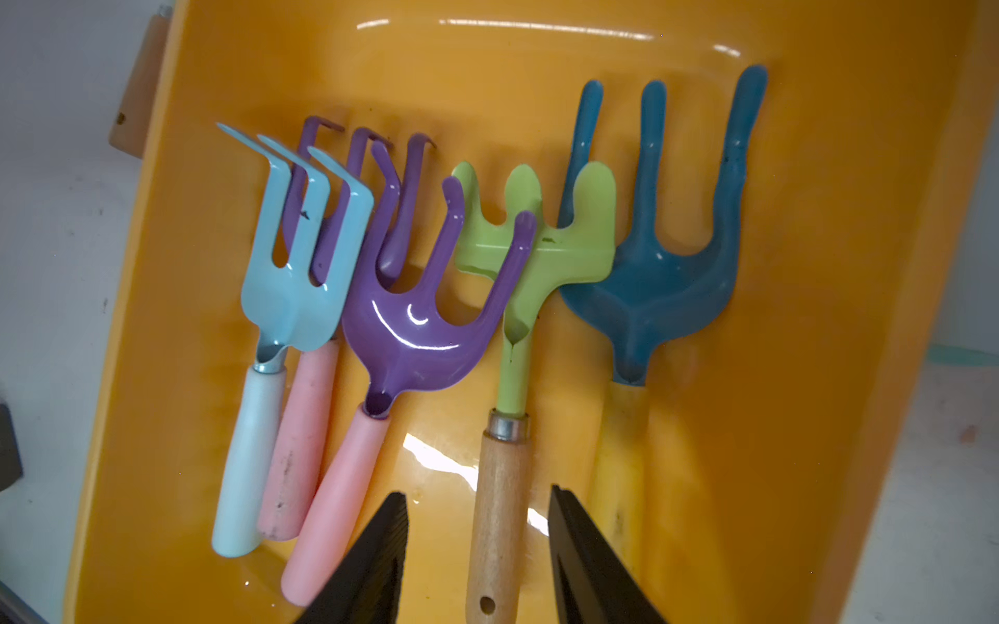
[request] Estimate the distance from the fingertips to the green hand rake @ [536, 255].
[reply] ~95 mm
